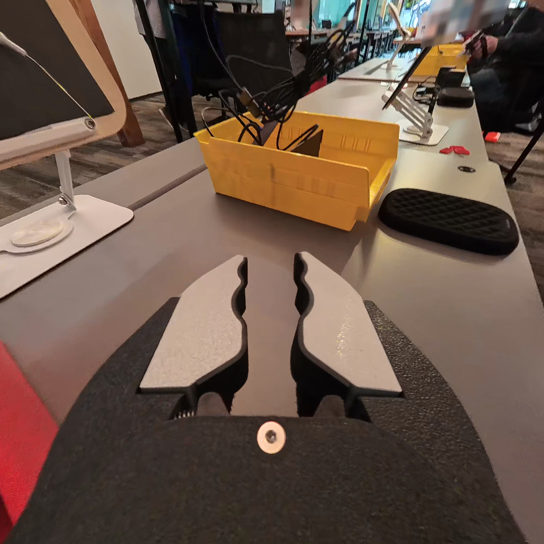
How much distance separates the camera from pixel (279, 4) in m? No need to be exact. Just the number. 3.76
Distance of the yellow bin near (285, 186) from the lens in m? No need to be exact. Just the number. 0.36
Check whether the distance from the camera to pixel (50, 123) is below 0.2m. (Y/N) N
